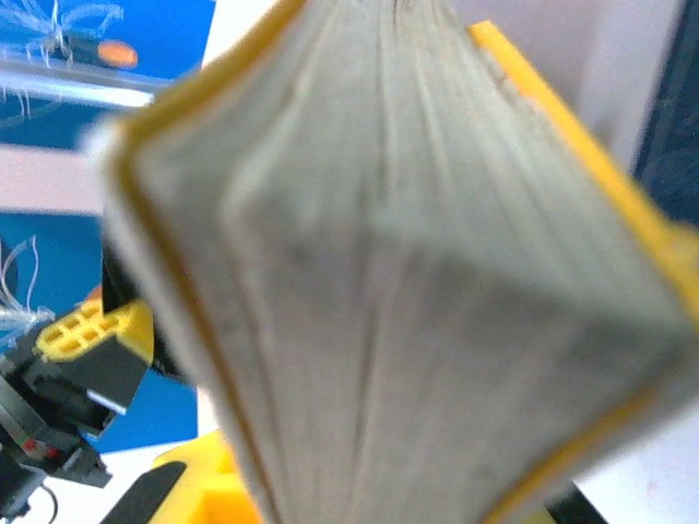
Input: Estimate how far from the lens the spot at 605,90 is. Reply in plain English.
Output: 222 millimetres from the camera.
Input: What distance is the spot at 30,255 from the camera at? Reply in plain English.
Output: I'd say 695 millimetres.
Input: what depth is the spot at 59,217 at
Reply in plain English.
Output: 724 millimetres, roughly.
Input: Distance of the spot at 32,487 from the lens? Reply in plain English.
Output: About 231 millimetres from the camera.
